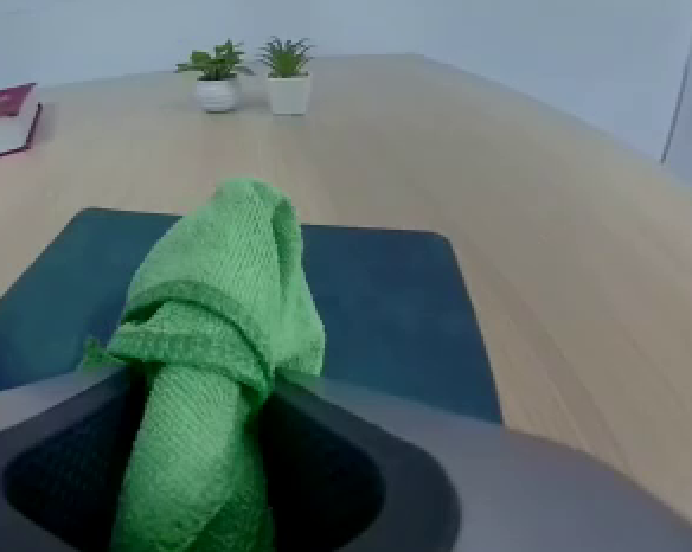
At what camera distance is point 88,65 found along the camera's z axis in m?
0.633

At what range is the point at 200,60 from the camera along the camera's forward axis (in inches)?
14.12

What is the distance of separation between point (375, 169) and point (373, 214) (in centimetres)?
7.1

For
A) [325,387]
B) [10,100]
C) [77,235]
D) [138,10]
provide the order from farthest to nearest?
[138,10]
[10,100]
[77,235]
[325,387]

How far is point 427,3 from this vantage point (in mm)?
781

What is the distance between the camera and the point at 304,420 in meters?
0.083

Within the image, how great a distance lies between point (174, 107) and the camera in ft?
1.368

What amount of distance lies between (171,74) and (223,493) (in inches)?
31.63

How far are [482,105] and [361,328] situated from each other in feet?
1.483

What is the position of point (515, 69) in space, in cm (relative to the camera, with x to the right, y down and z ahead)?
(51.9, -54.1, 95.1)

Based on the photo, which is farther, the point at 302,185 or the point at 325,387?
the point at 302,185

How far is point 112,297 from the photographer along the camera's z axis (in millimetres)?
135

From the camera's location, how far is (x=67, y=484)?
5.7 centimetres

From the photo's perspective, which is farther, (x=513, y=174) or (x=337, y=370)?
(x=513, y=174)

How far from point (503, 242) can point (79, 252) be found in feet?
0.810

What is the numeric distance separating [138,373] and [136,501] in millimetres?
32

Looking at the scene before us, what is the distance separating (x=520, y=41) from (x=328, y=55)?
56.1 centimetres

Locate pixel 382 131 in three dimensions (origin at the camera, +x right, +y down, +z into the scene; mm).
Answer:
(45, -148, 372)

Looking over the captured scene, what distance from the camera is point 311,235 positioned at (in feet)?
0.600

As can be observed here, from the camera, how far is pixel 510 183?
0.975 feet

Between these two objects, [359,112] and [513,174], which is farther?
[359,112]

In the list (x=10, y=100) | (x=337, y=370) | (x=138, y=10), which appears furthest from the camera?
(x=138, y=10)

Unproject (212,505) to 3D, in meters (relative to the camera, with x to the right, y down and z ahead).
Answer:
(-0.026, 0.054, 0.075)
